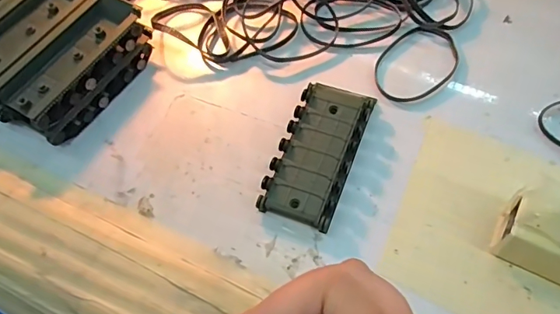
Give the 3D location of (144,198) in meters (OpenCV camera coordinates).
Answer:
(-0.081, 0.025, 0.281)

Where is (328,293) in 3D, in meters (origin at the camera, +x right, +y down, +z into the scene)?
(0.016, 0.043, 0.145)

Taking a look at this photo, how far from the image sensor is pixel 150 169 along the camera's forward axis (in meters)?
0.288

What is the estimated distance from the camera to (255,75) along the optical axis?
1.037 feet

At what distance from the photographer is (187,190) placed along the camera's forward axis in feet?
0.918

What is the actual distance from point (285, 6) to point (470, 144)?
0.540ft

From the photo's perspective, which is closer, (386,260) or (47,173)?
(386,260)

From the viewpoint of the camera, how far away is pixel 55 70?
0.304 metres

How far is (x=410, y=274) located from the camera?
24.0 centimetres

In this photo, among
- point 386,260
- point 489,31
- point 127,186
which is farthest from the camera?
point 489,31

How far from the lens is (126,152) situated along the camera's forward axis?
29.8 centimetres

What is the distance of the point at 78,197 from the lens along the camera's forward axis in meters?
0.285

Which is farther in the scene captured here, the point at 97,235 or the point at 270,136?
the point at 270,136

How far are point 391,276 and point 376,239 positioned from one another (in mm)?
21

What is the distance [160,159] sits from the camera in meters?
0.291

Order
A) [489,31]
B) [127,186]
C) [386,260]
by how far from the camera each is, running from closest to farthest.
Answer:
[386,260] → [127,186] → [489,31]

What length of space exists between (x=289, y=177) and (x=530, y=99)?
0.164m

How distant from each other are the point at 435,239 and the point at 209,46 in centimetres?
20.5

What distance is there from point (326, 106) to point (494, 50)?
0.424 ft

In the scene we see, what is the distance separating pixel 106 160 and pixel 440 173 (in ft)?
0.674

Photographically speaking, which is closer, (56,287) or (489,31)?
(56,287)

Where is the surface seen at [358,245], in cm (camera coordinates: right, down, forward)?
(4.4, 4.9, 25.1)

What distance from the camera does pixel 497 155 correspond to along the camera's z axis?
0.886 feet
